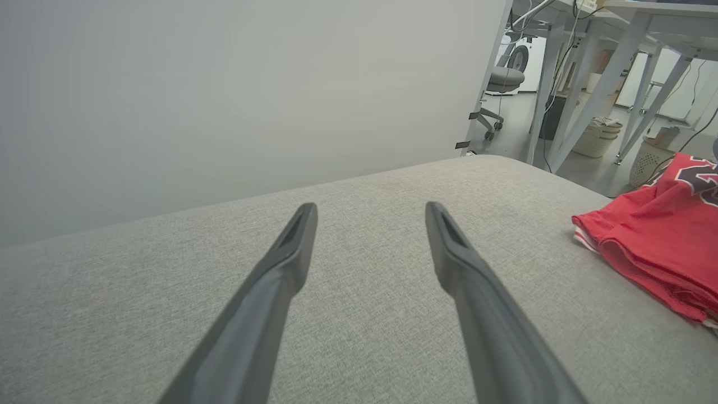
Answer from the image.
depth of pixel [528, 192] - 0.435 m
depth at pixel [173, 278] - 0.217 m
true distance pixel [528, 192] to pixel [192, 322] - 0.470 m
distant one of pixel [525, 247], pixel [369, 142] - pixel [369, 142]
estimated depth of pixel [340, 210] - 0.331 m
